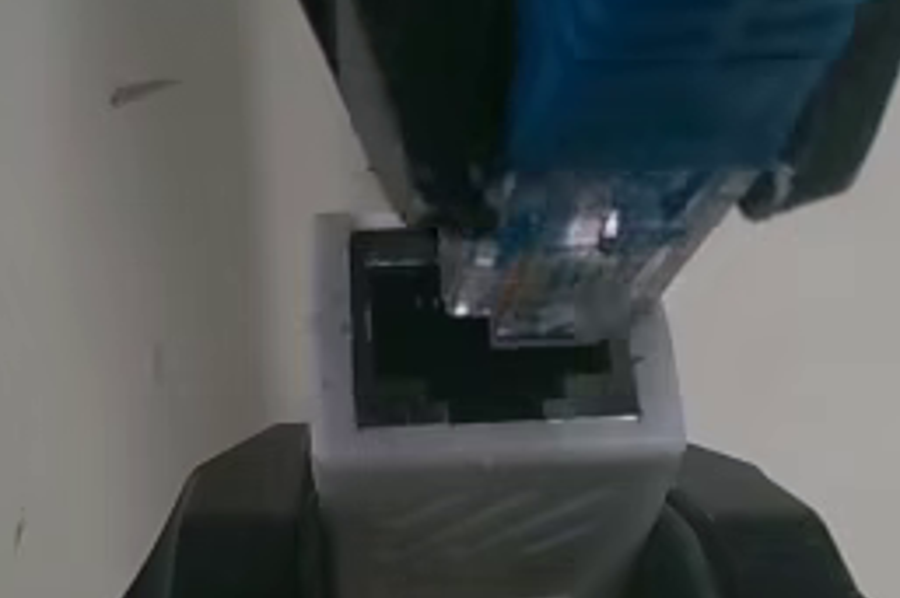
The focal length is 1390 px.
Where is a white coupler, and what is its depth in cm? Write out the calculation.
Position in the image: (492, 442)
Edges: (313, 452), (681, 452)
Span in pixels = 681 − 313 = 368 px
Physical span ≈ 2.0 cm
Distance = focal length × physical span / span in pixels = 1390 × 2.0 / 368 = 7.6 cm
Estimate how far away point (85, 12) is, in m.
0.139
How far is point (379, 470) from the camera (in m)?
0.075
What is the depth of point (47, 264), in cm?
12.3
